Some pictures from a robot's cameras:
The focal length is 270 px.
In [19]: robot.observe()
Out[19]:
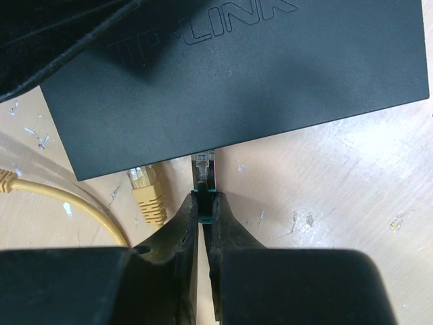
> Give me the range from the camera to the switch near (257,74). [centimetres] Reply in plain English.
The z-distance from the camera to the switch near (257,74) is 11.0 centimeters.
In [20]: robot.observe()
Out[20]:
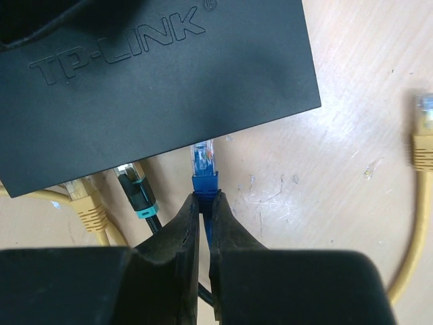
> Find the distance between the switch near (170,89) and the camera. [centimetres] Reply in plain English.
The switch near (170,89) has a depth from the camera of 11.7 centimeters.
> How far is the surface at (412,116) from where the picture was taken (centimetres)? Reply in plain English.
The range from the camera to the surface at (412,116) is 14.6 centimeters.
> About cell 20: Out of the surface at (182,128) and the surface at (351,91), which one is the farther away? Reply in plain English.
In terms of distance to the camera, between the surface at (182,128) and the surface at (351,91) the larger belongs to the surface at (351,91).
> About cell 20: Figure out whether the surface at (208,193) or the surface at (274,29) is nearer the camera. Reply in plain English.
Between the surface at (274,29) and the surface at (208,193), the one that comes first in depth is the surface at (274,29).
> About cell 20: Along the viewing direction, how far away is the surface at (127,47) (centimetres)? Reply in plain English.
Measured from the camera, the surface at (127,47) is 11.1 centimeters away.
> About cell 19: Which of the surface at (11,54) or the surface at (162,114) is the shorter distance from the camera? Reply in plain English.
The surface at (11,54) and the surface at (162,114) differ in depth, and the closer of them is the surface at (11,54).
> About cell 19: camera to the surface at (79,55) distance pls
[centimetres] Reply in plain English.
From where the picture was taken, the surface at (79,55) is about 11.8 centimeters away.
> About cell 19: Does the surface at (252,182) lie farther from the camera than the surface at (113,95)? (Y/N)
Y
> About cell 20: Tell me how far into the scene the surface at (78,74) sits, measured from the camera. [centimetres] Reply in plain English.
The image puts the surface at (78,74) at a depth of 11.2 centimeters.
